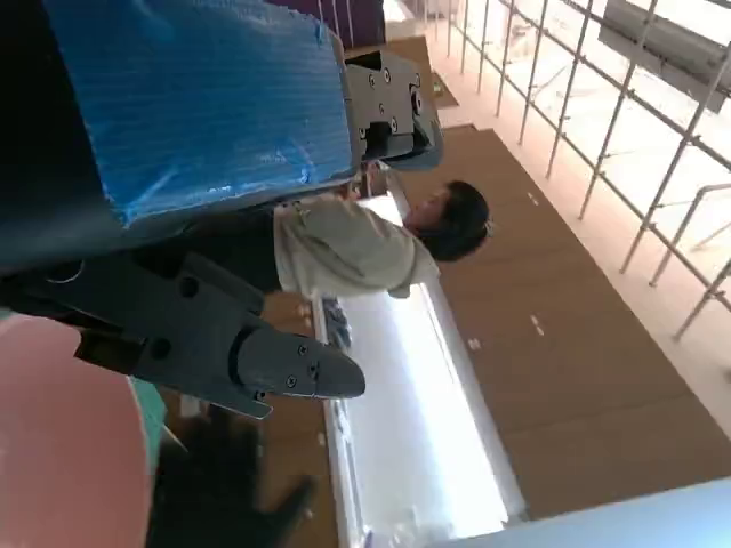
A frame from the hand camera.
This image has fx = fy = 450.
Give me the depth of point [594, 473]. Roughly 183.5 centimeters
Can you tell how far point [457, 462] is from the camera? Roughly 203.9 centimeters
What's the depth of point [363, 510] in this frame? Roughly 194.2 centimeters
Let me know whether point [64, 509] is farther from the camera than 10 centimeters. Yes
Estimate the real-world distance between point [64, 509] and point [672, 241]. Roughly 320.1 centimeters
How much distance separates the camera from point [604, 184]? Roughly 325.6 centimeters
